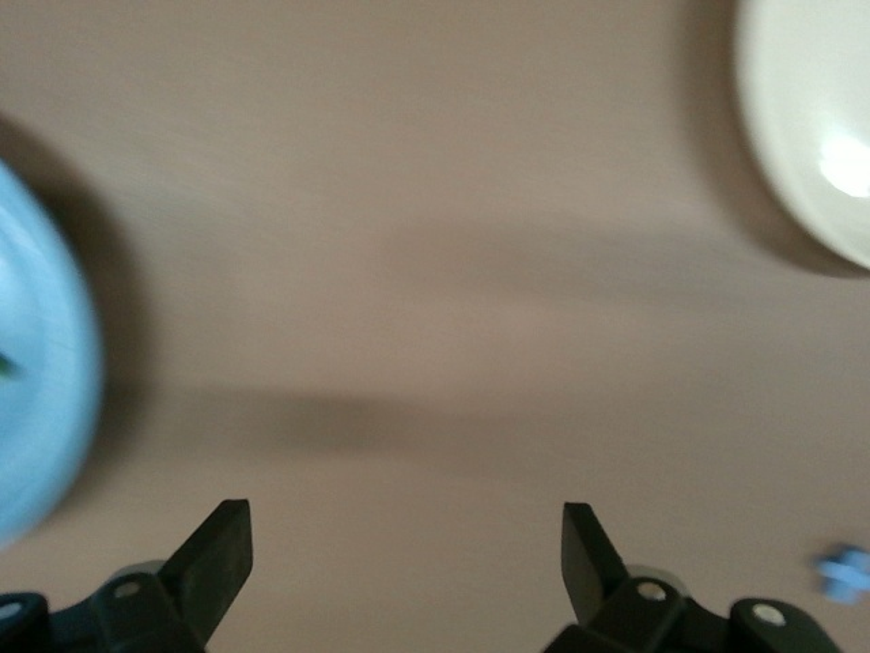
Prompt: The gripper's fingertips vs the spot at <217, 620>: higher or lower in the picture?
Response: Higher.

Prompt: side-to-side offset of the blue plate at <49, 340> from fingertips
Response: Left: 0.149 metres.

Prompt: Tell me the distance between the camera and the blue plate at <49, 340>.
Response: 0.213 metres.

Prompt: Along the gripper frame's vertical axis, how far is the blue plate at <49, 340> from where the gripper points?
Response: Up: 0.054 metres.

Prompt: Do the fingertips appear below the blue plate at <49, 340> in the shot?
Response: Yes.

